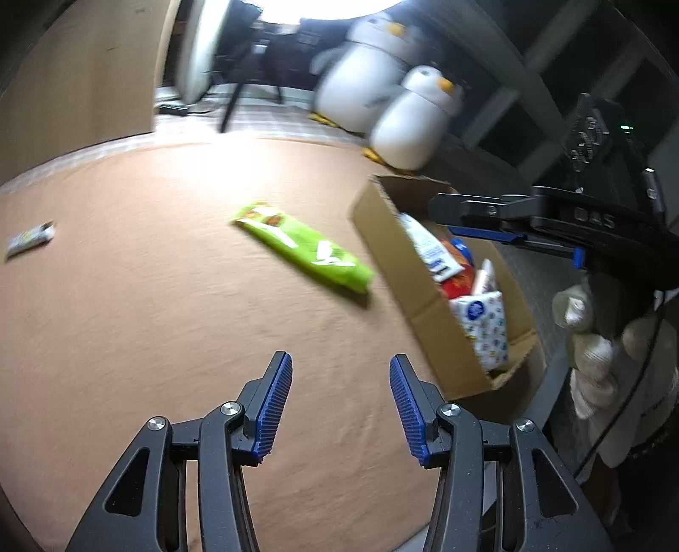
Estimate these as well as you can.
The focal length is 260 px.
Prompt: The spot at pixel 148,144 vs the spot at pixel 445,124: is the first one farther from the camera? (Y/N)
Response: N

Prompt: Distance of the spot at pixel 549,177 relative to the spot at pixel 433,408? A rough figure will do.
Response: 1.70m

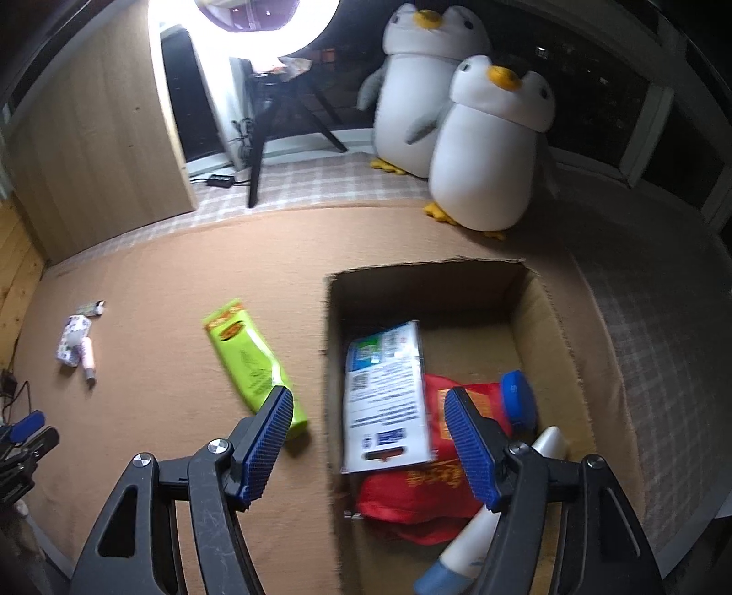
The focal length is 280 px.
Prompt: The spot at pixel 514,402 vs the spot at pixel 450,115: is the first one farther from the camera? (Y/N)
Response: N

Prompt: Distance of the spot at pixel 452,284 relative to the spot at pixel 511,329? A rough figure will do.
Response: 0.08m

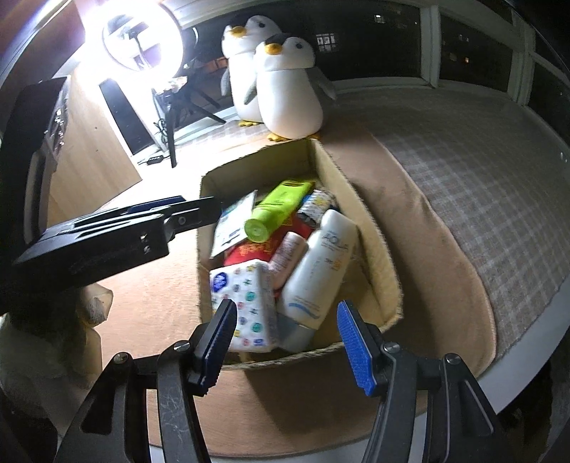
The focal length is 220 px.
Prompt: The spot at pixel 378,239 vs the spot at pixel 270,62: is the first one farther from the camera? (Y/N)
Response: N

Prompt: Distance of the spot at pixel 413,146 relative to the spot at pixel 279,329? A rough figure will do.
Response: 0.38m

